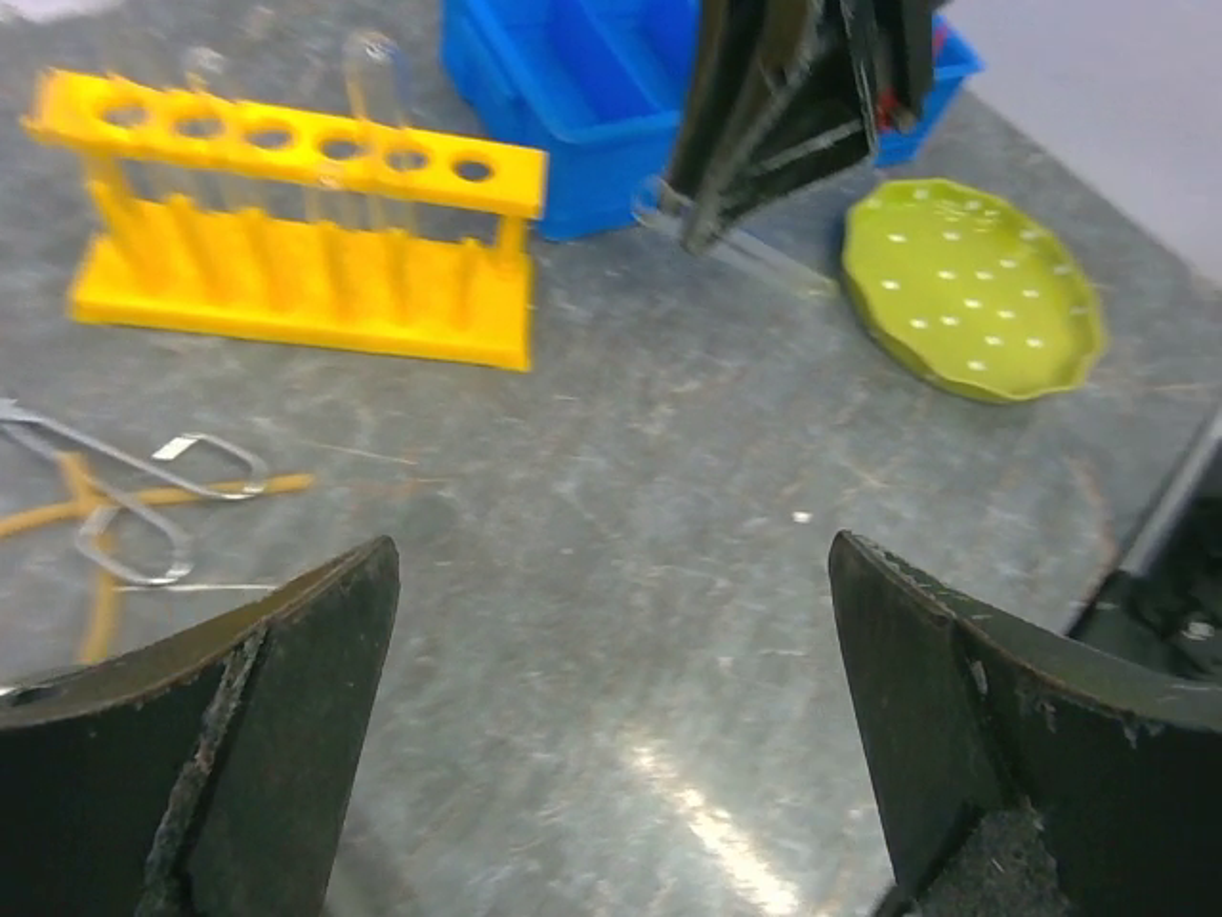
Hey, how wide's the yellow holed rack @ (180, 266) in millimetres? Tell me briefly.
I'd put it at 116 millimetres.
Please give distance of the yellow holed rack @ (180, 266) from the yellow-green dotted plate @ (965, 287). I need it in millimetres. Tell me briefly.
Straight line: 500 millimetres.
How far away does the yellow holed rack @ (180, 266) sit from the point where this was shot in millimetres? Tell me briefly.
It's 390 millimetres away.
